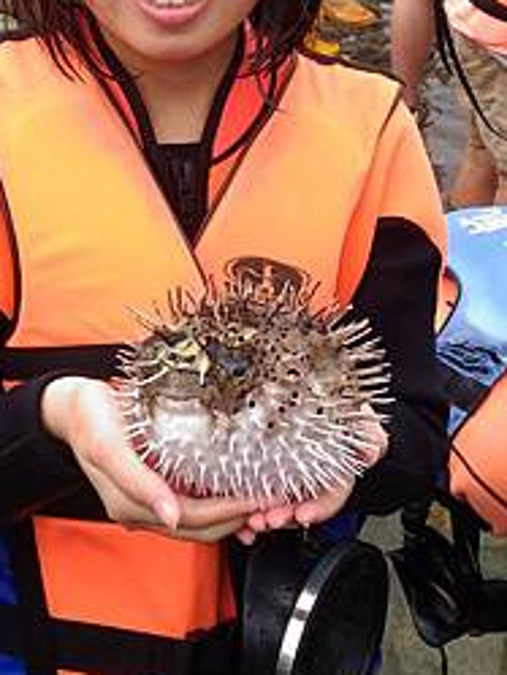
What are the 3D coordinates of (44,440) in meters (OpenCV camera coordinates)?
(-0.25, 0.12, 1.44)

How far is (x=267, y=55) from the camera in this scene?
1.72 metres

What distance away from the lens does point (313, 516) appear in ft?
4.52

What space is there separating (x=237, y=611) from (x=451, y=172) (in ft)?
14.3

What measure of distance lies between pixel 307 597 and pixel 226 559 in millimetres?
202

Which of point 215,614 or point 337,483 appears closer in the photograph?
point 337,483

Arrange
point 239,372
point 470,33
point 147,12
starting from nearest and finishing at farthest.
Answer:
point 239,372 < point 147,12 < point 470,33

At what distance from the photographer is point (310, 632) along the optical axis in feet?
5.29

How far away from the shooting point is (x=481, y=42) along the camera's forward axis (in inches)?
179

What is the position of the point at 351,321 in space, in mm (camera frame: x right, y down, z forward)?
(143, -25, 1771)

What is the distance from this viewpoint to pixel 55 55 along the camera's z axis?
167cm

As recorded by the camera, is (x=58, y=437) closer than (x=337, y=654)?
Yes

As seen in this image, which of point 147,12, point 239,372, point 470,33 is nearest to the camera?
point 239,372

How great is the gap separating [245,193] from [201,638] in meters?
0.63

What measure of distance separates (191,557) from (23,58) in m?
0.74

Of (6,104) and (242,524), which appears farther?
(6,104)

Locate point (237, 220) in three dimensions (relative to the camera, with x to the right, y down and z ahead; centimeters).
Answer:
(-2, -16, 168)

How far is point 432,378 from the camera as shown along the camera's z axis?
1797 mm

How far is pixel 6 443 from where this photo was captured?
145cm

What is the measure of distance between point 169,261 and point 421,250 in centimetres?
40

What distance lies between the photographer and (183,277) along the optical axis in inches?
63.9

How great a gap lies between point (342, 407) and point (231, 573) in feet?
1.72

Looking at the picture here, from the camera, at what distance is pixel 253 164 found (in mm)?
1696
